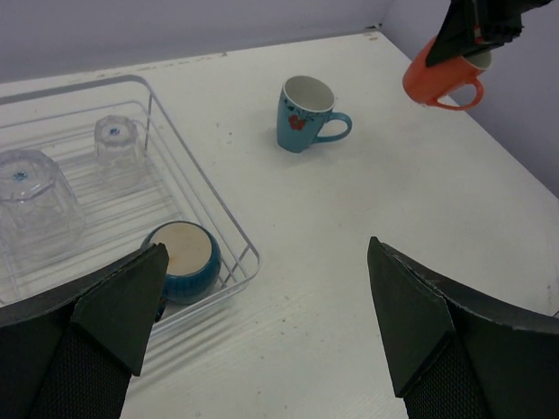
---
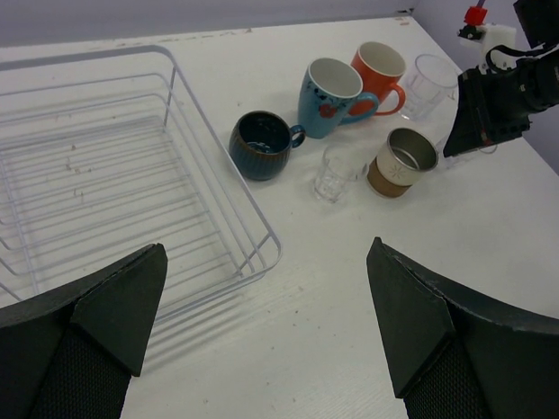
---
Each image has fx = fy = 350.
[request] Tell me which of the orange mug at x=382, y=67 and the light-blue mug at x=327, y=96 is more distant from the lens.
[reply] For the orange mug at x=382, y=67 versus the light-blue mug at x=327, y=96, the deeper object is the orange mug.
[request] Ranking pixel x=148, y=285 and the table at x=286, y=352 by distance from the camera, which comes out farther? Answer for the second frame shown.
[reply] Of pixel x=148, y=285 and the table at x=286, y=352, the one with the larger depth is the table at x=286, y=352.
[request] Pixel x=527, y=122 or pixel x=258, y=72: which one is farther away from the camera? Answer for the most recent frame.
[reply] Comparing pixel x=527, y=122 with pixel x=258, y=72, the object at greater depth is pixel x=258, y=72.
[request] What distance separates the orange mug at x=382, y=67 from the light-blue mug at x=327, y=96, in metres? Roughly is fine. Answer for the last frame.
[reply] The distance of the orange mug at x=382, y=67 from the light-blue mug at x=327, y=96 is about 0.16 m.
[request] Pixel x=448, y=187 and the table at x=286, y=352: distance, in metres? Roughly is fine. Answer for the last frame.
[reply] In the real scene, pixel x=448, y=187 and the table at x=286, y=352 are separated by 0.39 m, point to point.
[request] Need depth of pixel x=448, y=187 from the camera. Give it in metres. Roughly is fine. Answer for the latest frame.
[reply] The z-distance from the camera to pixel x=448, y=187 is 0.58 m.
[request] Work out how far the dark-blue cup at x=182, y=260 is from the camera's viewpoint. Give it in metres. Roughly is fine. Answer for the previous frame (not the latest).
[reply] In camera coordinates, the dark-blue cup at x=182, y=260 has a depth of 0.35 m.
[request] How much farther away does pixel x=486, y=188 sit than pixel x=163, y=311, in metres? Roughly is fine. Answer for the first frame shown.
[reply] Seen from the camera, pixel x=486, y=188 lies further off than pixel x=163, y=311 by about 0.28 m.
